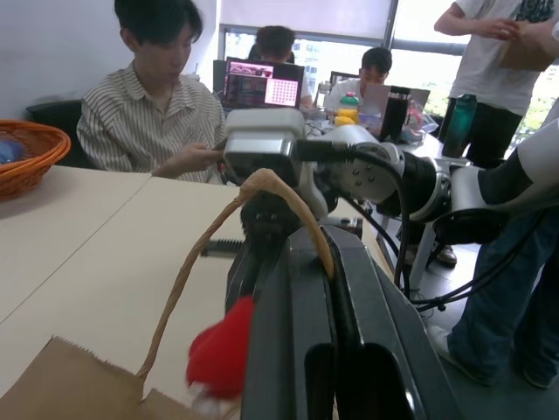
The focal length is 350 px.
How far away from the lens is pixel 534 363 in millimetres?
1137

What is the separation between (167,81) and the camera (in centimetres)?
91.4

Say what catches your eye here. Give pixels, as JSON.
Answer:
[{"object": "bag handle", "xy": [261, 189]}]

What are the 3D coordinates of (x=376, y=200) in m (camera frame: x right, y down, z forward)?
(0.096, -0.009, 0.344)

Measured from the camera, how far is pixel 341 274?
0.069 m

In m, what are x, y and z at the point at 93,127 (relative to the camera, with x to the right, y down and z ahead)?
(-0.479, -0.214, 0.890)

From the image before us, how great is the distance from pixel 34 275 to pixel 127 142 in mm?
575

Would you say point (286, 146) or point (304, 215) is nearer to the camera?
point (304, 215)

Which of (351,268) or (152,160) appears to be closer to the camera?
(351,268)

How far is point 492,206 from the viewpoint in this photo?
321 mm

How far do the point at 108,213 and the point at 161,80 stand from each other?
0.492m

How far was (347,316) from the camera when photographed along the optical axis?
6.1 cm

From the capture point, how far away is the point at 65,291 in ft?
1.264

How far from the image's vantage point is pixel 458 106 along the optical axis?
1098 millimetres

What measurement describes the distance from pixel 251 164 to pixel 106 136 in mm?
850

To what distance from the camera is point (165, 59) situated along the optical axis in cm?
86.2

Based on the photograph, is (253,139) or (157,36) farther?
(157,36)
